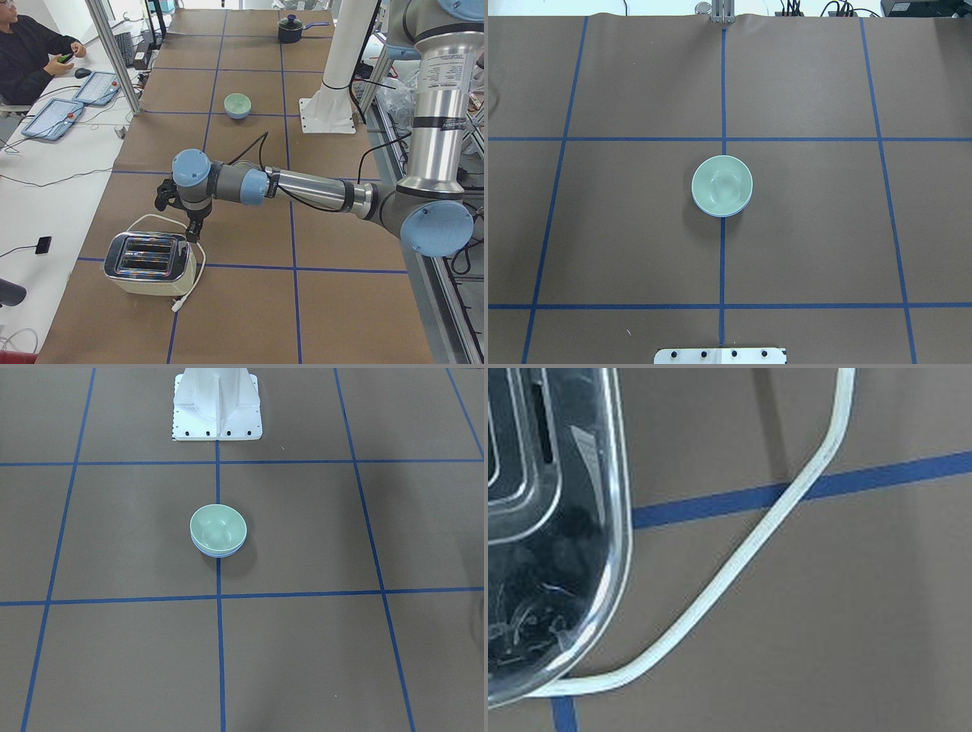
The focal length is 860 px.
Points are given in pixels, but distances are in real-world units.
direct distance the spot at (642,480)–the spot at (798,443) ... 7.6 centimetres.
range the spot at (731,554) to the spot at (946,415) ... 12.3 centimetres.
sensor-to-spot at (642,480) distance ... 39.7 centimetres.
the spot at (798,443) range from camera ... 40.8 centimetres.
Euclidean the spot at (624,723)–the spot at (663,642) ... 4.1 centimetres.
